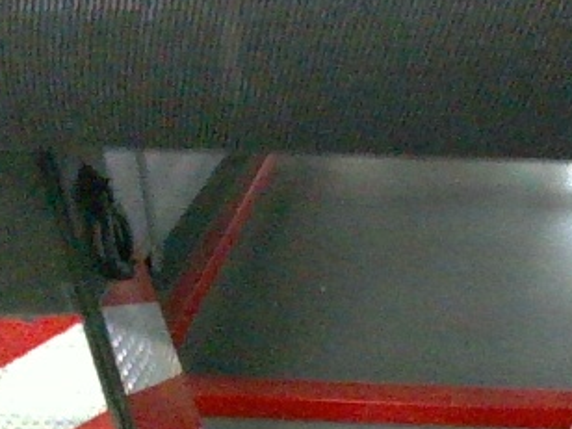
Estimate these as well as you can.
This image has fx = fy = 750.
Input: Tell me the distance between the camera and the spot at pixel 99,108.
Output: 17 cm
Input: From the viewpoint of this shot, is the spot at pixel 416,123 under 10 cm away?
Output: no
Input: How far into the scene is the spot at pixel 173,411, counting from the camera?
Output: 60 cm
Input: whats closer to the camera the spot at pixel 19,283 or the spot at pixel 168,21
Output: the spot at pixel 168,21
Input: is the spot at pixel 363,95 further away than 37 cm from cam
Output: no
Input: What distance is the spot at pixel 6,353 from the camera at?
Output: 50 cm
